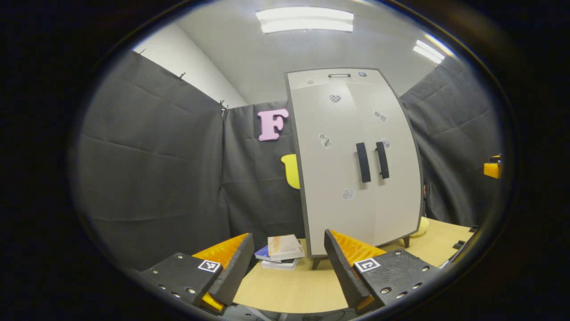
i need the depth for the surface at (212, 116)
Around 113.7 centimetres.
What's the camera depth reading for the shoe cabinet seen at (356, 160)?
That's 51.4 centimetres.
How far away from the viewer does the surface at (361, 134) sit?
Roughly 52.6 centimetres.
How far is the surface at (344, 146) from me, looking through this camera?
Looks like 53.1 centimetres.
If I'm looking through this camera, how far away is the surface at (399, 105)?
Roughly 48.8 centimetres.
